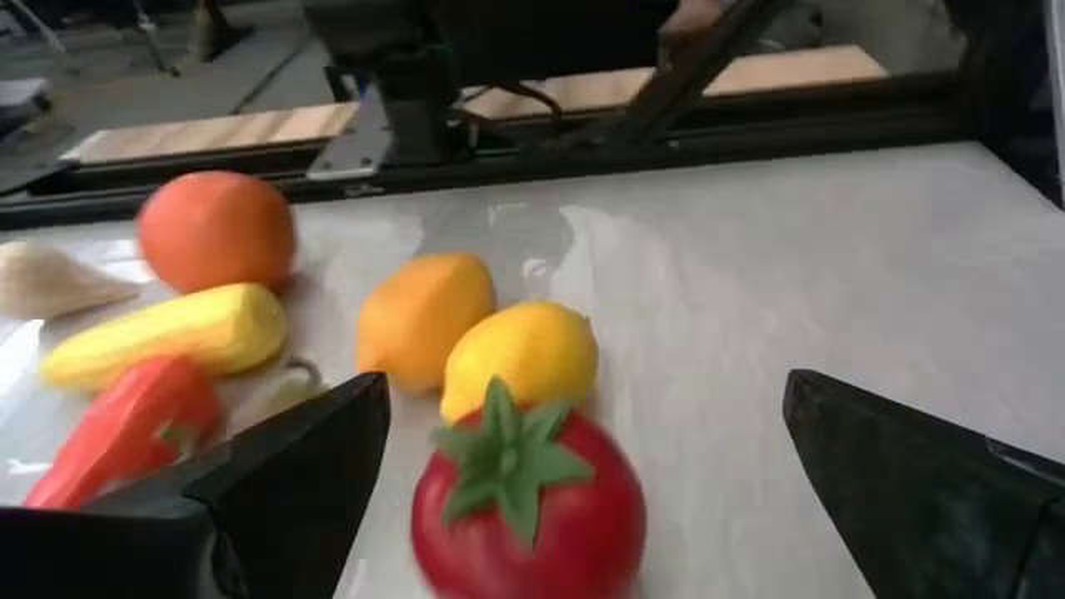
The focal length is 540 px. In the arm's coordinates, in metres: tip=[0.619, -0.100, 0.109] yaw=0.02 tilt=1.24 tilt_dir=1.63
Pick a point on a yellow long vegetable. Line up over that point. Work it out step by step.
Yellow long vegetable: pixel (168, 335)
Going straight down, the gripper lands at: (596, 500)
Offset right in the picture ≈ -0.186 m
Offset up in the picture ≈ 0.108 m
Picture right, in the arm's axes = (cos(yaw), sin(yaw)) = (cos(0.02), sin(0.02)) = (1.000, 0.020)
Picture up, in the arm's axes = (-sin(yaw), cos(yaw)) = (-0.020, 1.000)
Move = offset right × picture right + offset up × picture up = -0.186 × (1.000, 0.020) + 0.108 × (-0.020, 1.000) = (-0.188, 0.104) m
New position = tip + move = (0.619, -0.100) + (-0.188, 0.104) = (0.431, 0.004) m
Distance to move = √((-0.188)² + 0.104²) = 0.215 m
Lined up before moving (within 0.02 m)? 0.215 ≥ 0.02, so no
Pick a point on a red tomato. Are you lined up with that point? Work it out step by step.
Red tomato: pixel (530, 501)
Going straight down, the gripper lands at: (596, 500)
Offset right in the picture ≈ -0.016 m
Offset up in the picture ≈ -0.001 m
Picture right, in the arm's axes = (cos(yaw), sin(yaw)) = (cos(0.02), sin(0.02)) = (1.000, 0.020)
Picture up, in the arm's axes = (-sin(yaw), cos(yaw)) = (-0.020, 1.000)
Move = offset right × picture right + offset up × picture up = -0.016 × (1.000, 0.020) + (-0.001) × (-0.020, 1.000) = (-0.016, -0.001) m
New position = tip + move = (0.619, -0.100) + (-0.016, -0.001) = (0.603, -0.101) m
Distance to move = √((-0.016)² + (-0.001)²) = 0.016 m
Lined up (within 0.02 m)? 0.016 < 0.02, so yes
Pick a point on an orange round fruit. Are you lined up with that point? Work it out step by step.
Orange round fruit: pixel (218, 230)
Going straight down, the gripper lands at: (596, 500)
Offset right in the picture ≈ -0.174 m
Offset up in the picture ≈ 0.158 m
Picture right, in the arm's axes = (cos(yaw), sin(yaw)) = (cos(0.02), sin(0.02)) = (1.000, 0.020)
Picture up, in the arm's axes = (-sin(yaw), cos(yaw)) = (-0.020, 1.000)
Move = offset right × picture right + offset up × picture up = -0.174 × (1.000, 0.020) + 0.158 × (-0.020, 1.000) = (-0.177, 0.155) m
New position = tip + move = (0.619, -0.100) + (-0.177, 0.155) = (0.442, 0.055) m
Distance to move = √((-0.177)² + 0.155²) = 0.235 m
Lined up (within 0.02 m)? 0.235 ≥ 0.02, so no
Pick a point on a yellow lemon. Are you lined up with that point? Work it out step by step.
Yellow lemon: pixel (520, 353)
Going straight down, the gripper lands at: (596, 500)
Offset right in the picture ≈ -0.022 m
Offset up in the picture ≈ 0.064 m
Picture right, in the arm's axes = (cos(yaw), sin(yaw)) = (cos(0.02), sin(0.02)) = (1.000, 0.020)
Picture up, in the arm's axes = (-sin(yaw), cos(yaw)) = (-0.020, 1.000)
Move = offset right × picture right + offset up × picture up = -0.022 × (1.000, 0.020) + 0.064 × (-0.020, 1.000) = (-0.023, 0.064) m
New position = tip + move = (0.619, -0.100) + (-0.023, 0.064) = (0.596, -0.036) m
Distance to move = √((-0.023)² + 0.064²) = 0.068 m
Lined up (within 0.02 m)? 0.068 ≥ 0.02, so no
